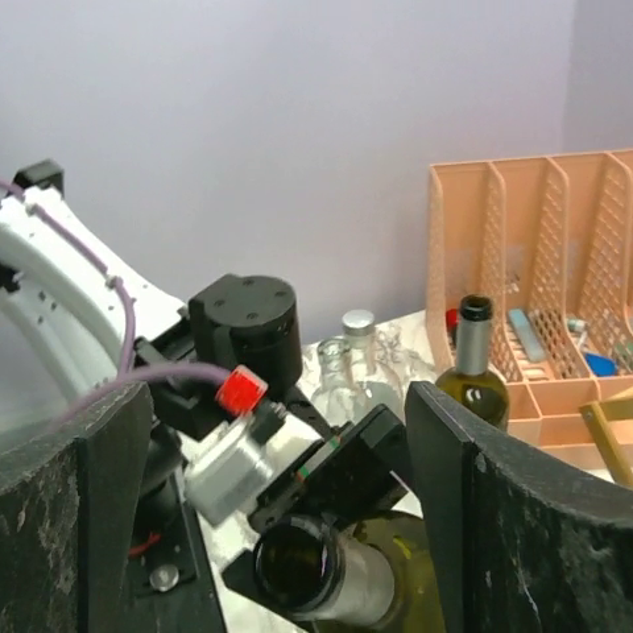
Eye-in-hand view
[INFO] gripper advance to level with the wine bottle seen at column 471, row 381 (mm): 204
[INFO] the silver cap from gripper fingertips (mm): 436
[INFO] the wine bottle seen at column 471, row 381 horizontal side vs hand: right
